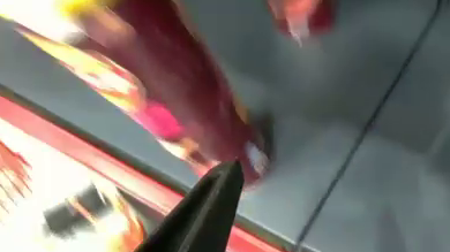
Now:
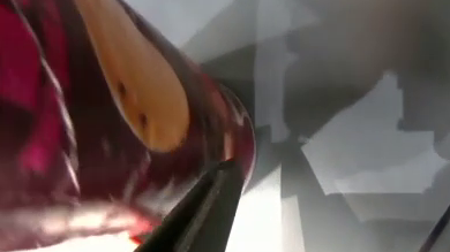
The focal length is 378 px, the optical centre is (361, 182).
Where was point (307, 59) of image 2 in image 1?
[271, 100]
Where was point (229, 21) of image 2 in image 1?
[232, 88]
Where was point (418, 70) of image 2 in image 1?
[328, 98]
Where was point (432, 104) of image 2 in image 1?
[337, 112]
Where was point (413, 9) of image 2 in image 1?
[324, 72]
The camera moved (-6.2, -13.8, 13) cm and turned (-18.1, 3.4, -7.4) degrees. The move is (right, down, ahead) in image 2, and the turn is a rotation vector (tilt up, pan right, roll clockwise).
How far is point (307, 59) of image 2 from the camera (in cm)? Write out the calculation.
In image 1: (271, 100)
Lens distortion: small
With the camera's turn undone = (271, 100) rotated by (18.1, -3.4, 7.4) degrees = (254, -57)
Shift in y = -57 - 59 = -116 px
Pixels from centre = -57 - 182 = -239 px
Depth = (focal length * move down - pixels from centre * move ahead) / shift = (378 * (-13.8) - (-239) * 13) / (-116) = (-5216.4 - (-3107)) / (-116) = -2109.4 / (-116) = 18.2 cm
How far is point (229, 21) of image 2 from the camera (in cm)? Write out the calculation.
In image 1: (232, 88)
Lens distortion: small
With the camera's turn undone = (232, 88) rotated by (18.1, -3.4, 7.4) degrees = (208, -81)
Shift in y = -81 - 21 = -102 px
Pixels from centre = -81 - 182 = -263 px
Depth = (focal length * move down - pixels from centre * move ahead) / shift = (378 * (-13.8) - (-263) * 13) / (-102) = (-5216.4 - (-3419)) / (-102) = -1797.4 / (-102) = 17.6 cm
